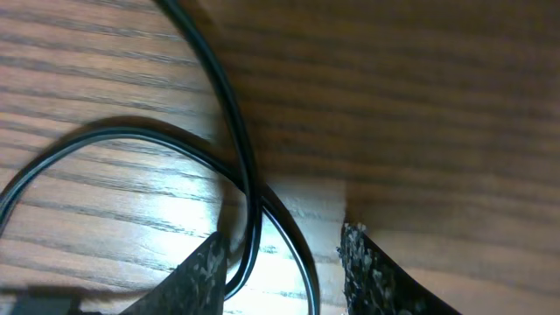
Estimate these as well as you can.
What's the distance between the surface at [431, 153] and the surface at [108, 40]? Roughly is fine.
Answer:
around 10 centimeters
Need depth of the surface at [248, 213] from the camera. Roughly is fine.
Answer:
around 9 centimeters
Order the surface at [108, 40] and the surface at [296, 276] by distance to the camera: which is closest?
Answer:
the surface at [108, 40]
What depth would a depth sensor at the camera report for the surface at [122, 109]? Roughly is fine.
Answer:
around 8 centimeters
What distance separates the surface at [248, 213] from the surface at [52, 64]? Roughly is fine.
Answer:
around 7 centimeters
